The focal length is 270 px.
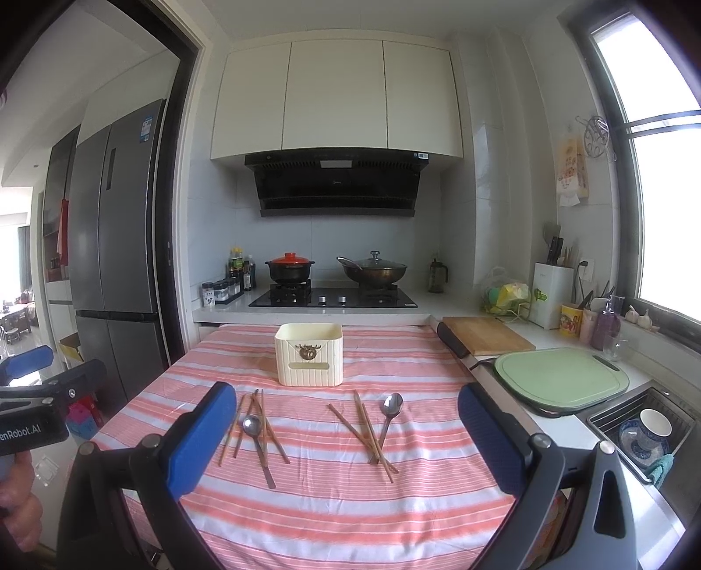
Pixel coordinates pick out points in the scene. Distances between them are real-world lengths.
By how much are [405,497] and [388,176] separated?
1387 mm

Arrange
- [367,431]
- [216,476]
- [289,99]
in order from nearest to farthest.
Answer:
1. [216,476]
2. [367,431]
3. [289,99]

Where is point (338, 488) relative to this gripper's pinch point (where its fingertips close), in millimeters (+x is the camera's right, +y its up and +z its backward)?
(-13, -242, -208)

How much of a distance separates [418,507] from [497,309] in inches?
35.78

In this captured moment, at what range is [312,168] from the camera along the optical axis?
1272 mm

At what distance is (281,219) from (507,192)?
1.26 m

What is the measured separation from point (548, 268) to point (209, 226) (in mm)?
1542

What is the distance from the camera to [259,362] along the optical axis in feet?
2.46

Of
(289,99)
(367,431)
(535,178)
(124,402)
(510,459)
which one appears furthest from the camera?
(124,402)

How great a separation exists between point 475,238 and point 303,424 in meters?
1.04

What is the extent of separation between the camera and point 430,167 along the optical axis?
1379 mm

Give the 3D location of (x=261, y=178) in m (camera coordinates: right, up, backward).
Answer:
(-0.454, 0.671, -1.288)

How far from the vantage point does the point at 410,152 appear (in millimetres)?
1111

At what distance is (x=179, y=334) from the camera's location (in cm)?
102.2

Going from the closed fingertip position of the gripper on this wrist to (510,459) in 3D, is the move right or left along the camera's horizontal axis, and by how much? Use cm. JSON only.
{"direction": "right", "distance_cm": 5.2}

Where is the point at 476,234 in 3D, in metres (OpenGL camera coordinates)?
(0.587, 0.308, -1.078)

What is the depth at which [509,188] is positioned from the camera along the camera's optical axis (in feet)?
3.32

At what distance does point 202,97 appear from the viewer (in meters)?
0.87

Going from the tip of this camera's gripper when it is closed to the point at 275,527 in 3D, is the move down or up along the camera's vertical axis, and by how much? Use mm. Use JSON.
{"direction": "down", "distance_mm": 258}

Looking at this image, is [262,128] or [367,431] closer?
[367,431]

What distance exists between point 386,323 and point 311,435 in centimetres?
67.2

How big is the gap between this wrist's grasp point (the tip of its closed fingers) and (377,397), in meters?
0.50

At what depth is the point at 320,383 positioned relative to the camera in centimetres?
63.9

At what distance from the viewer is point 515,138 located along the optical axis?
0.88 metres

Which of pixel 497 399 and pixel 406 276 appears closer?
pixel 497 399

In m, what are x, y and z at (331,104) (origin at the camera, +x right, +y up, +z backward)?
(-0.070, 0.962, -1.043)

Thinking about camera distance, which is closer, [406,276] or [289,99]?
[289,99]
